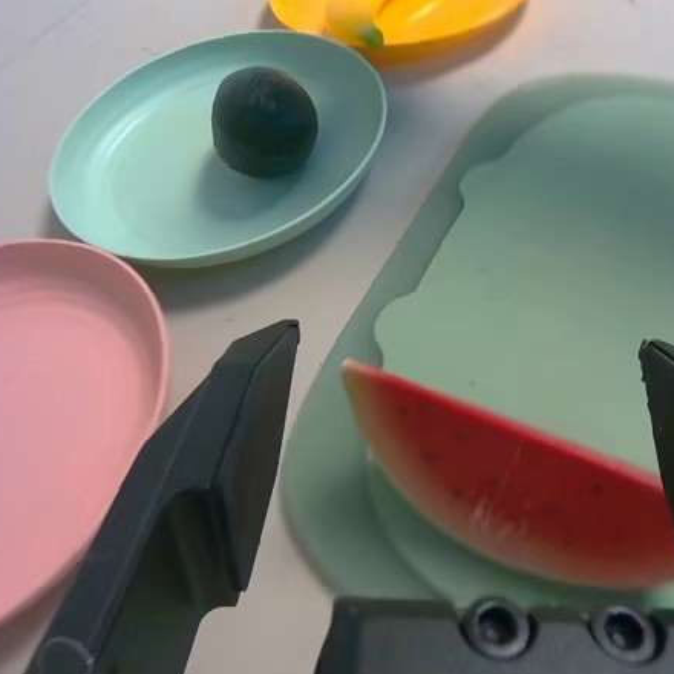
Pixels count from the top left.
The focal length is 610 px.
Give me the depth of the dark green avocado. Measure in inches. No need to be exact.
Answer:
Estimated at 12 in.
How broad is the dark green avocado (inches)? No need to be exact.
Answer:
Something like 2 in.
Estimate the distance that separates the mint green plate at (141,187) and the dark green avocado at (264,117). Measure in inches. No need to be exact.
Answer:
roughly 4 in
